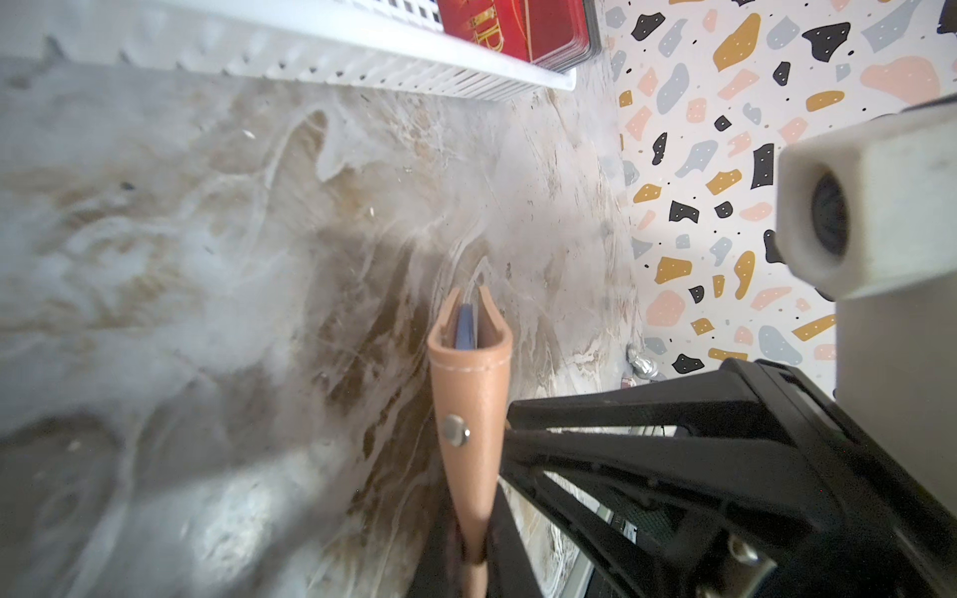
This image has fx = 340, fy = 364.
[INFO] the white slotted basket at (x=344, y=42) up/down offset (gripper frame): up: 4.0 in
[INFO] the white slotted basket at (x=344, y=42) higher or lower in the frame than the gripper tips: higher
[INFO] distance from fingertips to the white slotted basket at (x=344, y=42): 4.2 in
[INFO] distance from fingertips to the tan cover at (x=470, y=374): 1.8 in
